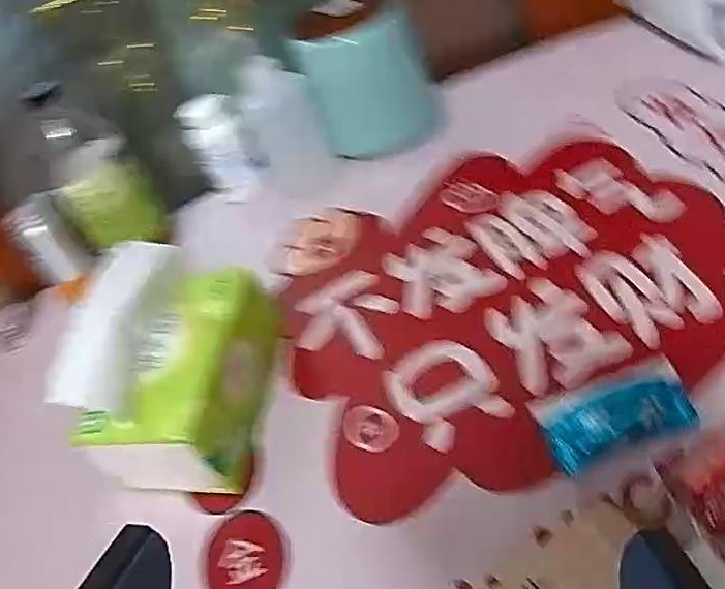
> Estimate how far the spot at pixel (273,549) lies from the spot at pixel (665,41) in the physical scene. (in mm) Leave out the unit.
608
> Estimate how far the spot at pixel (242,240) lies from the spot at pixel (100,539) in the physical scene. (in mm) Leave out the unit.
284
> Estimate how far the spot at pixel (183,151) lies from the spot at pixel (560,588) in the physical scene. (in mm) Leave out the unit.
546
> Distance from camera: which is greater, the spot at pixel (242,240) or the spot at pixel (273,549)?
spot at pixel (242,240)
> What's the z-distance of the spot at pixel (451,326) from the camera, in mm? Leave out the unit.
403
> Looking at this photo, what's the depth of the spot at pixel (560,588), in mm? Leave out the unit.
251
